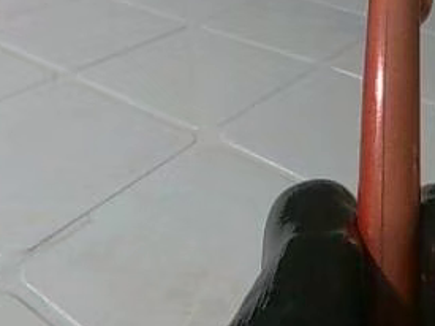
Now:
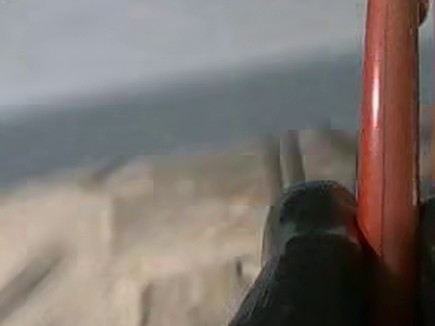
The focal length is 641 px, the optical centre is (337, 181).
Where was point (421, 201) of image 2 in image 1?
on the gripper
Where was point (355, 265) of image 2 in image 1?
on the gripper
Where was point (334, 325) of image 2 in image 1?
on the gripper
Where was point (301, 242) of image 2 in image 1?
on the gripper
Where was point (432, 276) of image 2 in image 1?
on the gripper
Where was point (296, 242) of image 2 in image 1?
on the gripper
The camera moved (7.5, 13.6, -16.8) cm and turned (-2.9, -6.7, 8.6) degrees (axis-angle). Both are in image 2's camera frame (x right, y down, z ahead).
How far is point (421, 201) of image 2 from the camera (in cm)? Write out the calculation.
Same point in image 1: it moves with the camera, so can't triangulate
Depth ≈ 8.6 cm
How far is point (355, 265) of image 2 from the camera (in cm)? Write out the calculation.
Same point in image 1: it moves with the camera, so can't triangulate
Depth ≈ 7.3 cm
